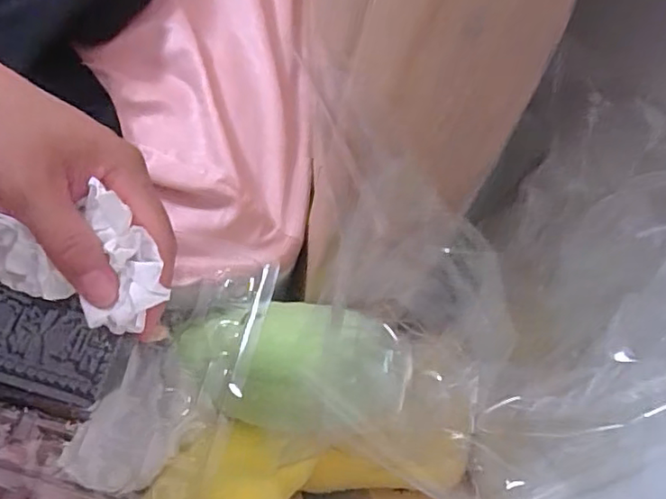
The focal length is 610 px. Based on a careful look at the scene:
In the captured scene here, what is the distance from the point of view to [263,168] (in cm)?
48.0

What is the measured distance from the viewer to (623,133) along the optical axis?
316 mm

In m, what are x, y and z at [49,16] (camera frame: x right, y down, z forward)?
(-0.211, -0.171, 0.449)

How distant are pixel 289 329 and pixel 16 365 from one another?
0.186 meters

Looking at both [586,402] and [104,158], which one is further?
[586,402]

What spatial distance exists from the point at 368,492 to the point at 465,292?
0.856 ft

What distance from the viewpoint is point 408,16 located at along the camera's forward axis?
26.3 centimetres

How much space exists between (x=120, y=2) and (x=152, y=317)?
0.315 metres

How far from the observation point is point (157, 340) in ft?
0.896

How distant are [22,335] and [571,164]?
283 millimetres

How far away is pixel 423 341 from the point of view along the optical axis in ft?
1.256

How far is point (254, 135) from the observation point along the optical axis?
0.487 meters

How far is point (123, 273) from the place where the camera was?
0.254m

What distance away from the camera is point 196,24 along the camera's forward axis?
0.499m

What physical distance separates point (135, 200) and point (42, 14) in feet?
0.898

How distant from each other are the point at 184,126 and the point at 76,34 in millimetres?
111

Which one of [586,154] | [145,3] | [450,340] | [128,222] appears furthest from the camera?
[145,3]

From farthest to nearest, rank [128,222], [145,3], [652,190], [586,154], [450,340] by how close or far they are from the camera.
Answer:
[145,3], [450,340], [586,154], [652,190], [128,222]

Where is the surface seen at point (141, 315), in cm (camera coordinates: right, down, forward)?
(-8.1, 2.8, 24.9)

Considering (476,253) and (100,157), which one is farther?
(476,253)

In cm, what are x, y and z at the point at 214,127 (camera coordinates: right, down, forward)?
(-8.9, -8.9, 45.4)

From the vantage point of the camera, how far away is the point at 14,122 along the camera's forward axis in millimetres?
235

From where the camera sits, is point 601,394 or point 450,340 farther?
point 450,340
